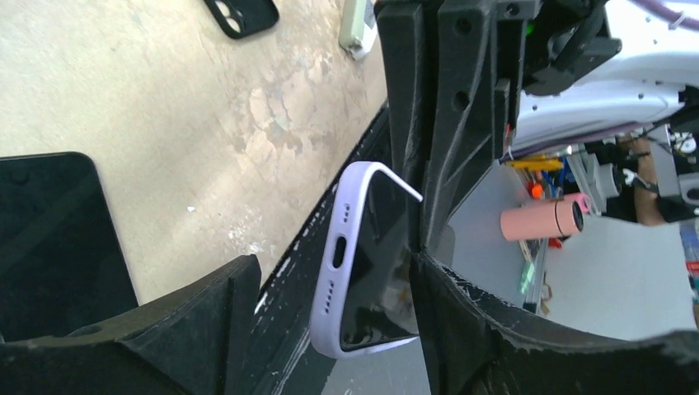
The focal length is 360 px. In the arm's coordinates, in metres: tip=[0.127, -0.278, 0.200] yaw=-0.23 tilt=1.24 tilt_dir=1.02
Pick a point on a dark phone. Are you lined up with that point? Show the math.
Dark phone: pixel (379, 321)
Where the gripper would land if lowered straight down: (336, 260)
Offset right in the picture ~ 0.019 m
Offset up in the picture ~ -0.024 m
Picture right, in the arm's axes = (cos(yaw), sin(yaw)) = (cos(-0.23), sin(-0.23)) = (0.974, -0.228)
Picture up, in the arm's axes = (-sin(yaw), cos(yaw)) = (0.228, 0.974)
Move = offset right * picture right + offset up * picture up = 0.019 * (0.974, -0.228) + (-0.024) * (0.228, 0.974) = (0.013, -0.028) m
Target = tip + move = (0.127, -0.278) + (0.013, -0.028) = (0.140, -0.306) m
Distance to move = sqrt(0.013**2 + (-0.028)**2) = 0.031 m
Lined up (within 0.02 m)? 0.031 >= 0.02, so no
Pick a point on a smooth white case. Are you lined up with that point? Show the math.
Smooth white case: pixel (353, 185)
Where the gripper would land if lowered straight down: (336, 260)
Offset right in the picture ~ -0.015 m, after correcting for the viewing angle (in raw pixels, the point is right of the landing spot)
Offset up in the picture ~ 0.023 m
Picture right, in the arm's axes = (cos(yaw), sin(yaw)) = (cos(-0.23), sin(-0.23)) = (0.974, -0.228)
Picture up, in the arm's axes = (-sin(yaw), cos(yaw)) = (0.228, 0.974)
Move = offset right * picture right + offset up * picture up = -0.015 * (0.974, -0.228) + 0.023 * (0.228, 0.974) = (-0.009, 0.026) m
Target = tip + move = (0.127, -0.278) + (-0.009, 0.026) = (0.118, -0.252) m
Distance to move = sqrt((-0.009)**2 + 0.026**2) = 0.028 m
Lined up (within 0.02 m)? 0.028 >= 0.02, so no
